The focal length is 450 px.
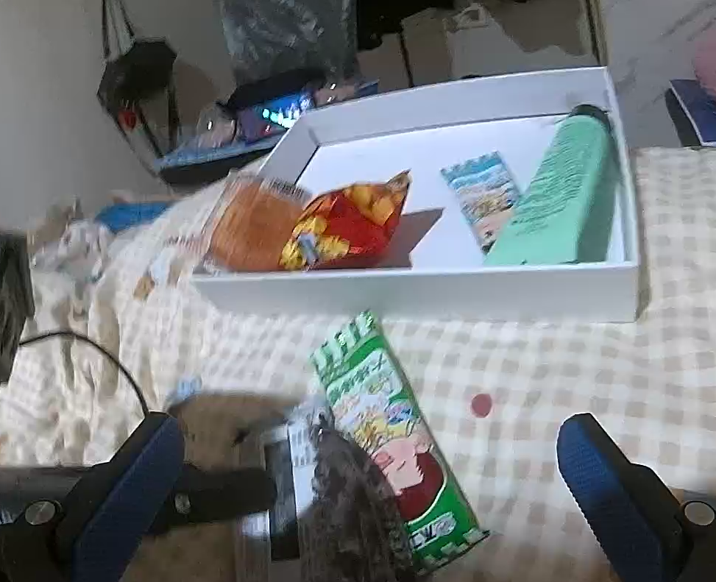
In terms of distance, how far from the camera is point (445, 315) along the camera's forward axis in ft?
0.723

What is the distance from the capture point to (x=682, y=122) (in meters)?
0.556

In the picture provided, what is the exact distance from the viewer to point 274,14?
1.089 m

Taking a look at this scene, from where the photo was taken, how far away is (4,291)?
126 millimetres

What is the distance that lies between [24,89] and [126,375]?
1.380m

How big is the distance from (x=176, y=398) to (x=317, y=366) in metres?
0.116

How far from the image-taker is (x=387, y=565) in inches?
5.44

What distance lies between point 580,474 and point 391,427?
107mm

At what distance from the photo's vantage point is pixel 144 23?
140.2 cm

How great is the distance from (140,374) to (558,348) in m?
0.336

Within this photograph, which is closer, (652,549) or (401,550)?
(652,549)

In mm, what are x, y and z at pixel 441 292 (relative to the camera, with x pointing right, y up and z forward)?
(39, -1, 209)

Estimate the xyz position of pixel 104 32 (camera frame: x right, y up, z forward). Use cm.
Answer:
(-93.6, 93.8, 127.3)

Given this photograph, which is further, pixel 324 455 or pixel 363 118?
pixel 363 118

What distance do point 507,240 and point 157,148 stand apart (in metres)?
1.605

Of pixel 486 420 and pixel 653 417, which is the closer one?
pixel 653 417

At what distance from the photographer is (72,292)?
55.0 centimetres

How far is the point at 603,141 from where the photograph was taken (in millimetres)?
219

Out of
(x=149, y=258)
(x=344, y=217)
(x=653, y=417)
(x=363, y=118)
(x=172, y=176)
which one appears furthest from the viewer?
(x=172, y=176)

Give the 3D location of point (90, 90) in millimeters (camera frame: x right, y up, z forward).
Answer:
(-960, 709, 1305)

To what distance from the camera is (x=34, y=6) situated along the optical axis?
1.026 meters

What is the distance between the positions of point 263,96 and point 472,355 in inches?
33.77

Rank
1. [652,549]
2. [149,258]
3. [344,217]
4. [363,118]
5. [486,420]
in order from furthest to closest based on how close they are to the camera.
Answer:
[149,258] → [363,118] → [344,217] → [486,420] → [652,549]
